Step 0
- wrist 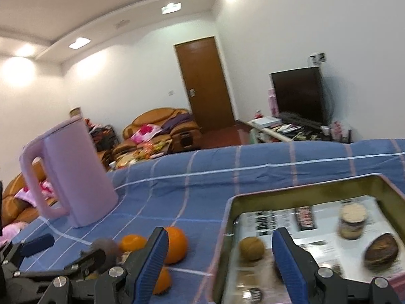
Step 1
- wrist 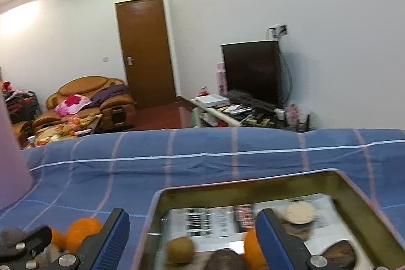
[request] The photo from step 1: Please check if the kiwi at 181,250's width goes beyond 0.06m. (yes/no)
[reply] No
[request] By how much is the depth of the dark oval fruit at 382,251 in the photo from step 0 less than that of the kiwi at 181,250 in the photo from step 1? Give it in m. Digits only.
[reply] 0.068
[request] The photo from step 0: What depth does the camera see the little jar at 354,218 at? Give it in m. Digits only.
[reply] 0.179
